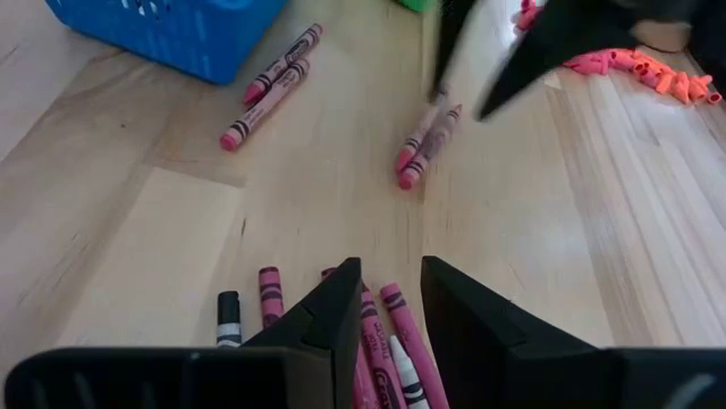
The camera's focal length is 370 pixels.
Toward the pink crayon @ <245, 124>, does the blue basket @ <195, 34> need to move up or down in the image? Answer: down
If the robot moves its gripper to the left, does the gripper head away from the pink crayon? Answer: no
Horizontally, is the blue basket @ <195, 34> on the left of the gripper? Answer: yes
